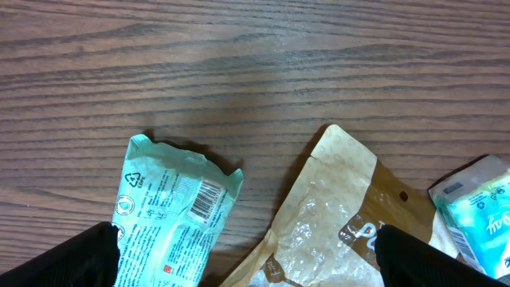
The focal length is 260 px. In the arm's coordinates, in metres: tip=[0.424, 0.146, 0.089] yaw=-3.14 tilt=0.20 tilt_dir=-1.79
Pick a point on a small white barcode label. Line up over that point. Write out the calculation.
Small white barcode label: pixel (211, 190)
Spot straight below the gripper: (247, 161)
Offset right in the picture ≈ -0.024 m
Offset up in the picture ≈ -0.013 m
Picture right, in the arm's axes = (cos(yaw), sin(yaw)) = (cos(-3.14), sin(-3.14)) = (-1.000, -0.002)
Picture up, in the arm's axes = (-sin(yaw), cos(yaw)) = (0.002, -1.000)
Move = offset right * picture right + offset up * picture up = -0.024 * (-1.000, -0.002) + (-0.013) * (0.002, -1.000) = (0.024, 0.013) m
Target = tip + move = (0.424, 0.146) + (0.024, 0.013) = (0.448, 0.159) m
Distance to move = sqrt(0.024^2 + 0.013^2) = 0.027 m
Lined up before moving (within 0.02 m)? 0.027 >= 0.02, so no
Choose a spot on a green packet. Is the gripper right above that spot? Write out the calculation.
Green packet: pixel (178, 192)
Spot straight below the gripper: (247, 161)
Offset right in the picture ≈ -0.045 m
Offset up in the picture ≈ -0.014 m
Picture right, in the arm's axes = (cos(yaw), sin(yaw)) = (cos(-3.14), sin(-3.14)) = (-1.000, -0.002)
Picture up, in the arm's axes = (-sin(yaw), cos(yaw)) = (0.002, -1.000)
Move = offset right * picture right + offset up * picture up = -0.045 * (-1.000, -0.002) + (-0.014) * (0.002, -1.000) = (0.045, 0.014) m
Target = tip + move = (0.424, 0.146) + (0.045, 0.014) = (0.469, 0.160) m
Distance to move = sqrt(0.045^2 + 0.014^2) = 0.047 m
Lined up (within 0.02 m)? 0.047 >= 0.02, so no
